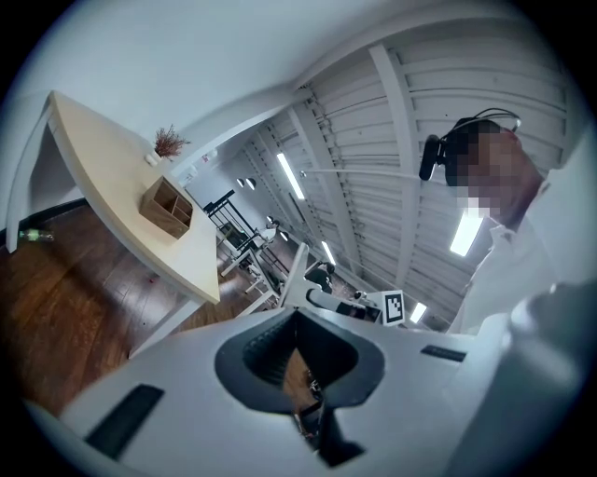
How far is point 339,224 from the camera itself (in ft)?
10.00

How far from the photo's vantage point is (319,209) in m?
4.04

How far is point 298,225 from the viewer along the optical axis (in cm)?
463.8

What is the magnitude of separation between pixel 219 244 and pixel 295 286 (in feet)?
10.92

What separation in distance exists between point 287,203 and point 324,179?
216.6 centimetres

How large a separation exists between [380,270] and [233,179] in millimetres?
5267

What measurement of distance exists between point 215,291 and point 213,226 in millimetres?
781

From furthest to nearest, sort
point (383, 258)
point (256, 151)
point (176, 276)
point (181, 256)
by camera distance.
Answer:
point (256, 151) > point (383, 258) > point (181, 256) > point (176, 276)

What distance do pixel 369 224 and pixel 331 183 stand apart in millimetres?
1170

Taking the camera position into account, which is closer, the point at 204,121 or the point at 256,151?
the point at 204,121

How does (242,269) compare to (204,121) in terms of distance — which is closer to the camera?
(204,121)

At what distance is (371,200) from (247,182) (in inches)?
147.12

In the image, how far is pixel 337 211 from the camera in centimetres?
283.1

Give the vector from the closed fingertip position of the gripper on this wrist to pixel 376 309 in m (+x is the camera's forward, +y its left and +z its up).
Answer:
(0.103, -0.130, -0.073)

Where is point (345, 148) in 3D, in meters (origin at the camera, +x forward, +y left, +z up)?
(1.919, -0.747, 1.402)

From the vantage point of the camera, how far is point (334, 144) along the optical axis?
6.629 feet

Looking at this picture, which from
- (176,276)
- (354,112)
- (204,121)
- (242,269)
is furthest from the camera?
(242,269)

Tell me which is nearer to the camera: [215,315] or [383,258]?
[215,315]

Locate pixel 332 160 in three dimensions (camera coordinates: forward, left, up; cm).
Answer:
(229.7, -62.4, 139.1)

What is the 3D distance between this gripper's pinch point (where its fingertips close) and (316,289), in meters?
0.13

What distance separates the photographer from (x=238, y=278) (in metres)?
2.78

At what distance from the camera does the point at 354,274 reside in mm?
4122

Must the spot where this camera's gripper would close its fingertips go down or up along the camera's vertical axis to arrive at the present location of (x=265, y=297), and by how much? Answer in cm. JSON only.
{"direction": "down", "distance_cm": 61.6}

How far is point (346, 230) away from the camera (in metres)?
3.20

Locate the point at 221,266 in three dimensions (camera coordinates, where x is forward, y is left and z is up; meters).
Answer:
(2.406, 1.412, -0.536)

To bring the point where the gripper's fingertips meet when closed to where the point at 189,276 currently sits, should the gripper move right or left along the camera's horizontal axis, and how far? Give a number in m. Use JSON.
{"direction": "left", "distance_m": 0.358}

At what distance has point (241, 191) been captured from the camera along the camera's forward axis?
14.295 ft
